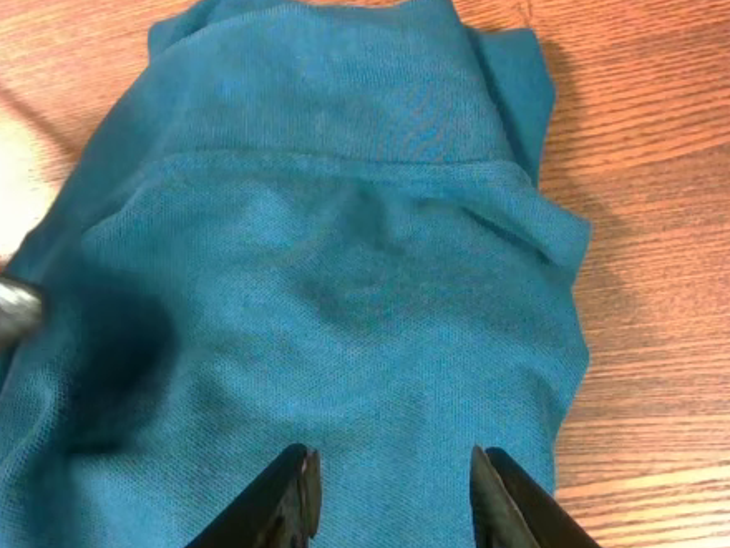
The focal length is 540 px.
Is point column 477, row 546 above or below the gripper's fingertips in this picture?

below

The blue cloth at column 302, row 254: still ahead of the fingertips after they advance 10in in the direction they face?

no

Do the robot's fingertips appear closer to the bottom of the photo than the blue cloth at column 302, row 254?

yes

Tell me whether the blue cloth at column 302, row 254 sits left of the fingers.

yes

